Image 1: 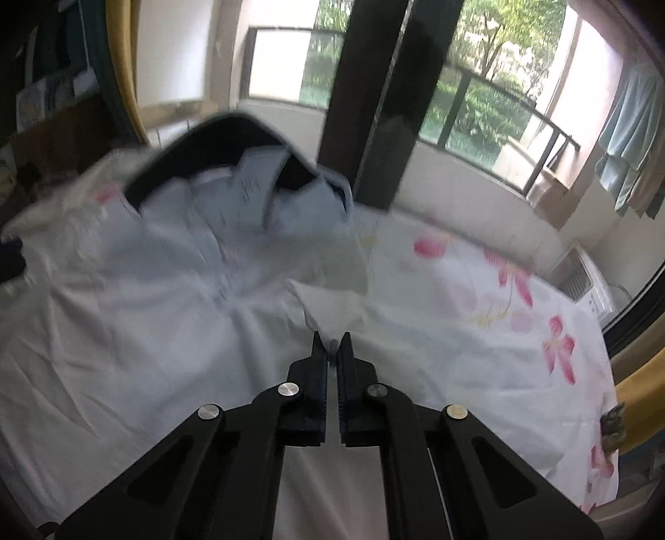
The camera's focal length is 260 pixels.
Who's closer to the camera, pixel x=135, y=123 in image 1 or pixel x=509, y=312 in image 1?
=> pixel x=509, y=312 in image 1
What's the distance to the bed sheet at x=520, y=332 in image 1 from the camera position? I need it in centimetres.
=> 23.5
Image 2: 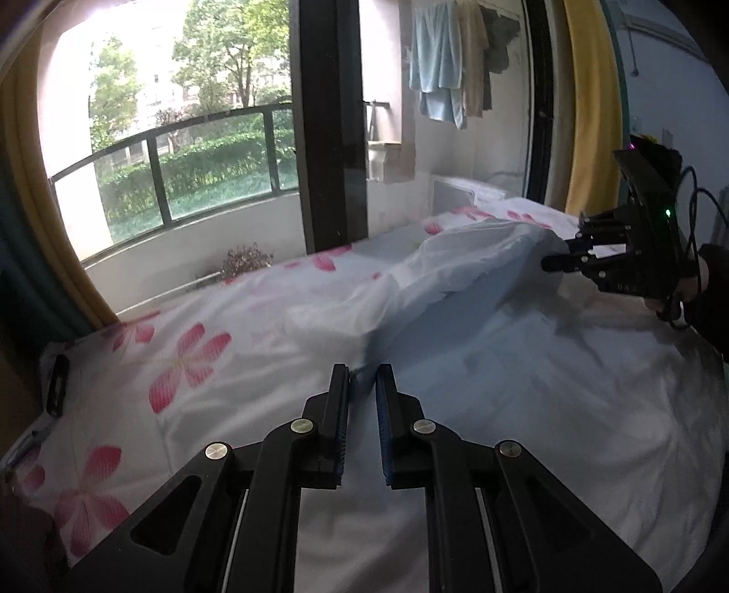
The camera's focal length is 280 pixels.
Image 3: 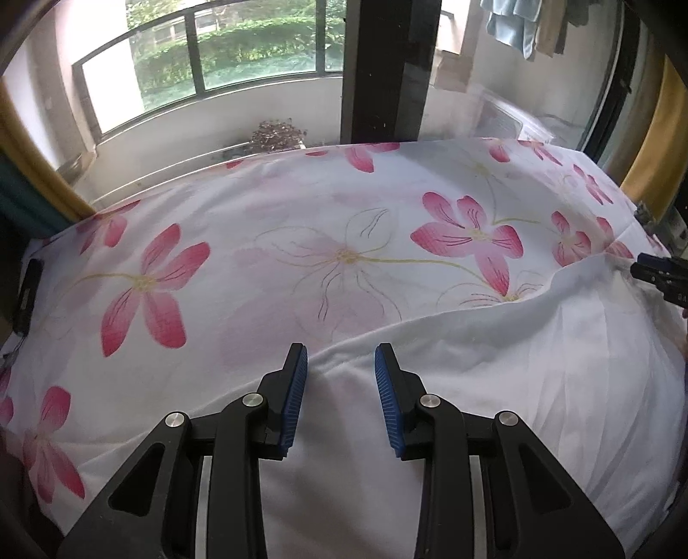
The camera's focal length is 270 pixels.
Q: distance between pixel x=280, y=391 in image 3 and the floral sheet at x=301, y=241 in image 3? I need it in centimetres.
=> 11.2
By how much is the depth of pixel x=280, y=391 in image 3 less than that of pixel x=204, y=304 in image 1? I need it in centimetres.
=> 11.2
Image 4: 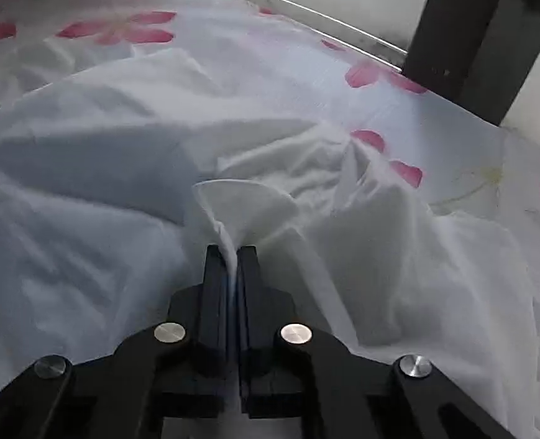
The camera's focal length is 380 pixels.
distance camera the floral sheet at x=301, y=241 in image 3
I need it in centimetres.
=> 17.6
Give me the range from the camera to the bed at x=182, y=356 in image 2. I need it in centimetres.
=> 22.2
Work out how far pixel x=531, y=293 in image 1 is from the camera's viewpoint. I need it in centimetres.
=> 28.6
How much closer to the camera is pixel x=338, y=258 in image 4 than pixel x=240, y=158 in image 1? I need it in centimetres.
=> 13.2
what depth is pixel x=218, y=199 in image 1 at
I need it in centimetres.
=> 25.5
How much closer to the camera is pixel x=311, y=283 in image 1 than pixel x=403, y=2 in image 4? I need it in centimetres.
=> 113.2
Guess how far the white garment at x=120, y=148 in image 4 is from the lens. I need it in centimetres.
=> 15.4
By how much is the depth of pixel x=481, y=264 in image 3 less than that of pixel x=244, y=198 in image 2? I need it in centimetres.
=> 141.6
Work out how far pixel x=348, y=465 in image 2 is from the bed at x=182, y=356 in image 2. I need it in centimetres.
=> 18.3
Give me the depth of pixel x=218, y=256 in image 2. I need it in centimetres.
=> 151.8
